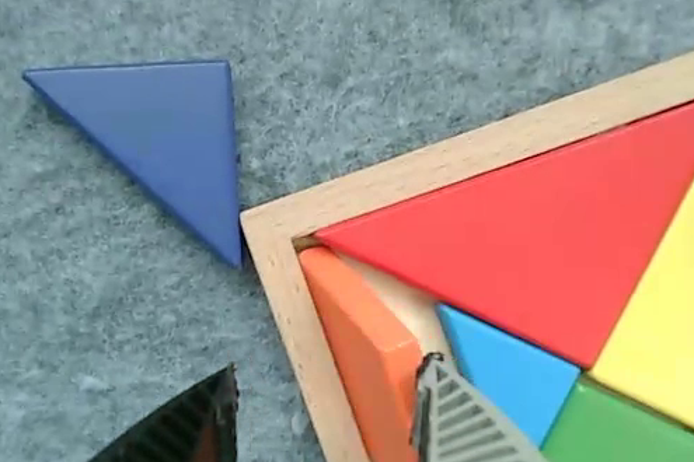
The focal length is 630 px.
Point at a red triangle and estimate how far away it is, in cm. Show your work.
Pixel: (539, 245)
Edge pixels: (518, 165), (587, 366)
Span in the image = sqrt((587 - 518)^2 + (366 - 165)^2) = 213 px
Actual span ≈ 4.6 cm
Depth = focal length * actual span / span in the image = 630 * 4.6 / 213 = 13.6 cm
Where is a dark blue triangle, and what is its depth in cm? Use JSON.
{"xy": [161, 118], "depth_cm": 14.0}
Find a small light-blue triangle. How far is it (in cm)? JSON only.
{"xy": [516, 374], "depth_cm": 14.0}
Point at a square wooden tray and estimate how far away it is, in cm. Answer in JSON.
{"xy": [279, 227], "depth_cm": 14.1}
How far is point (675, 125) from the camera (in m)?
0.135
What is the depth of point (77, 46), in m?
0.149
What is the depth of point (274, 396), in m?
0.153
